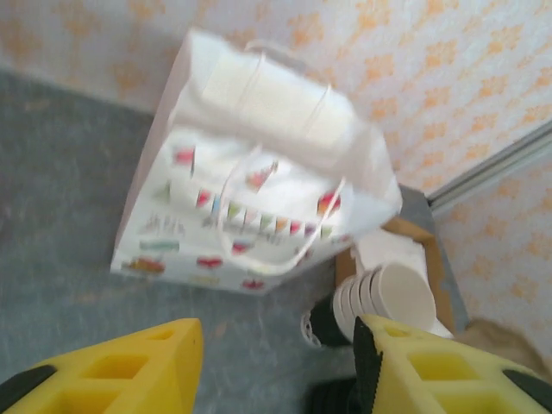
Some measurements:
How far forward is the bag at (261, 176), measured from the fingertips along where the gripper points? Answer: Around 18.0 cm.
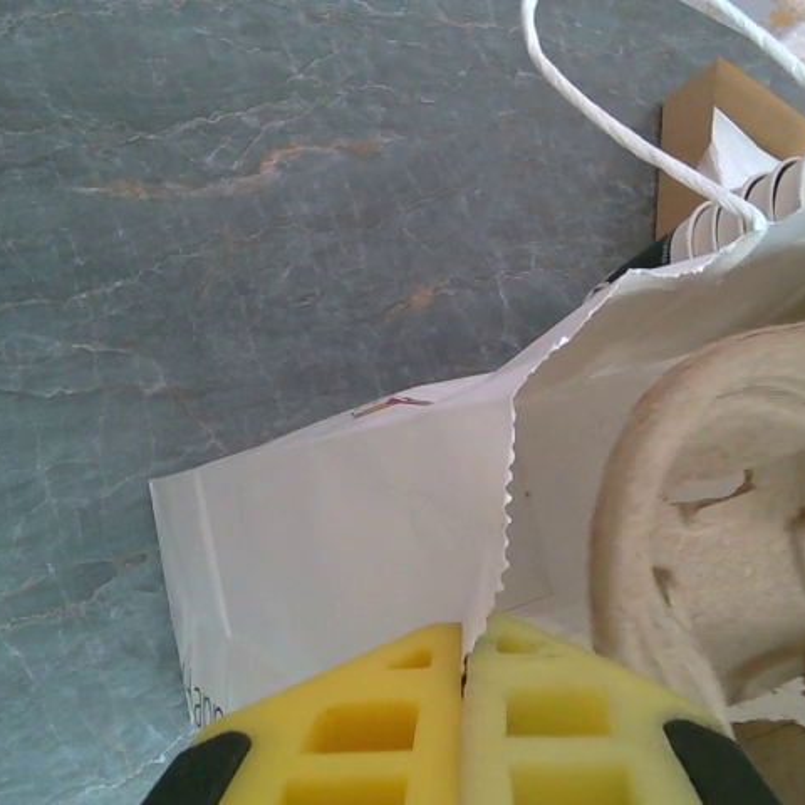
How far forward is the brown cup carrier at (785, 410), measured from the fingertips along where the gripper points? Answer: Around 3.0 cm.
